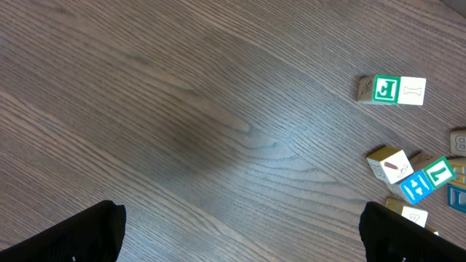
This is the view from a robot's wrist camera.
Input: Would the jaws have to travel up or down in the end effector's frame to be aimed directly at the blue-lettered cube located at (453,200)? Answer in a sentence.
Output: In the gripper frame, pointing straight at the blue-lettered cube located at (453,200) requires the gripper to move down.
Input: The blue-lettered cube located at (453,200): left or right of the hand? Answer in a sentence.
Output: The blue-lettered cube located at (453,200) lies to the gripper's right.
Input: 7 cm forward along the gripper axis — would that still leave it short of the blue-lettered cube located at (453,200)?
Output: Yes.
